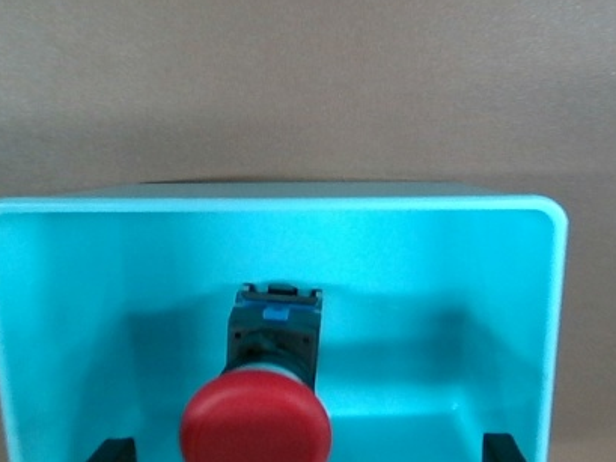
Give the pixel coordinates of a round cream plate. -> not visible
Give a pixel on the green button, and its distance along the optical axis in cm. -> not in view
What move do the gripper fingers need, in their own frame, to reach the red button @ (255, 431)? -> 1.4 cm left, 1.1 cm up and 1.3 cm back
